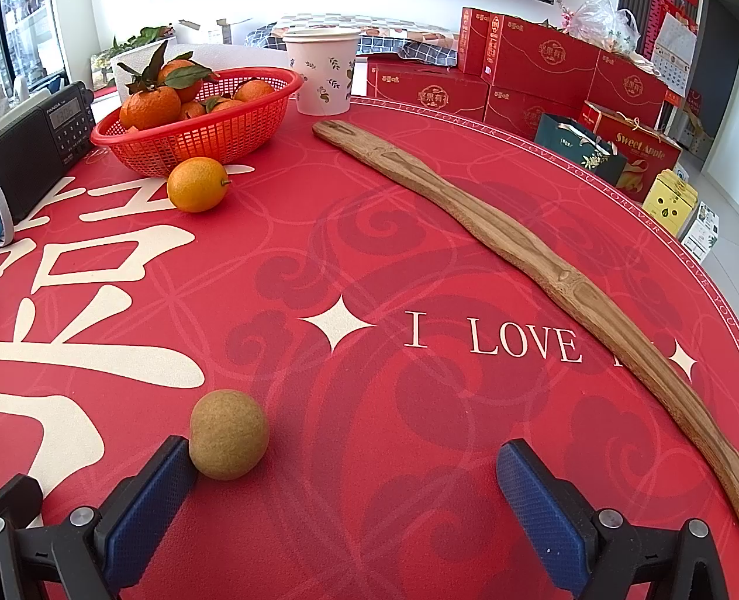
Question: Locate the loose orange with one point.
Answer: (199, 184)

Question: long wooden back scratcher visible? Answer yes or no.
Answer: Yes

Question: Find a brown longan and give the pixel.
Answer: (229, 434)

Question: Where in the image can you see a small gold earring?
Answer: No small gold earring in view

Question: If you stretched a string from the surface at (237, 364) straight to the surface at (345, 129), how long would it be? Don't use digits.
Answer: Twenty-one centimetres

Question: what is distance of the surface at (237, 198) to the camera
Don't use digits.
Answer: Twenty-one centimetres

